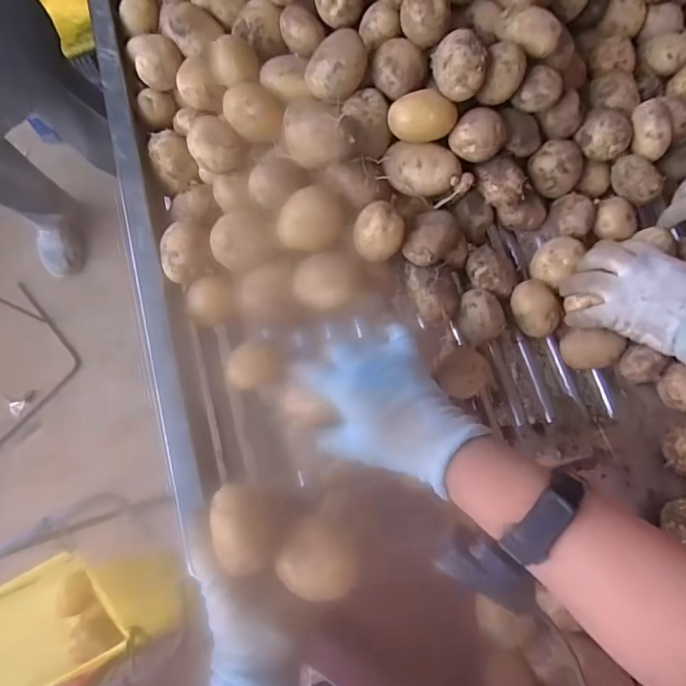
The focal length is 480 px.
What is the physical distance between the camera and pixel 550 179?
1.745 ft

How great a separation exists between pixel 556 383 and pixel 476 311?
132 millimetres

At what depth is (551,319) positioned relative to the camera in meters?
0.511

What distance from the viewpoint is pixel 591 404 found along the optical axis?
1.774 ft

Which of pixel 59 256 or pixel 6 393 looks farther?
pixel 59 256

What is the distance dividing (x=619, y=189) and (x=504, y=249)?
5.53 inches

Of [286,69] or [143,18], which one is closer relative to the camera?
[286,69]

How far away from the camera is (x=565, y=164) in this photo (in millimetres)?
529

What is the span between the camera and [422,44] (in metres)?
0.477

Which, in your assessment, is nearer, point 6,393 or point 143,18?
point 143,18

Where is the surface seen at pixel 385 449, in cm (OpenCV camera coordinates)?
(3.2, 8.0, 35.8)

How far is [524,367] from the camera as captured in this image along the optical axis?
0.550 meters

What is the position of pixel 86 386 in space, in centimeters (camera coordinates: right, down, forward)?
(-69.0, 11.7, 128.9)

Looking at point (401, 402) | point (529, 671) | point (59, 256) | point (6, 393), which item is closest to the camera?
point (401, 402)

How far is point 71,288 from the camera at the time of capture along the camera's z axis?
1.436 m

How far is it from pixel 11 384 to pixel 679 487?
1.497 meters

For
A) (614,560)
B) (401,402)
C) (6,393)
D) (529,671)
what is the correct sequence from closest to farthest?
1. (614,560)
2. (401,402)
3. (529,671)
4. (6,393)

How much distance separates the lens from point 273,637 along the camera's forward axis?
1.171 feet

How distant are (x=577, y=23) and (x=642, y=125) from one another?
0.201 metres

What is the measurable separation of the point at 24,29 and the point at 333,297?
931mm

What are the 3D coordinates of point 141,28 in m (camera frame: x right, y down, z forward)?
(-0.252, -0.393, 0.599)

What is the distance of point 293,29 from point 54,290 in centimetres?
123.2

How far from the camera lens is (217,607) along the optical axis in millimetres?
353
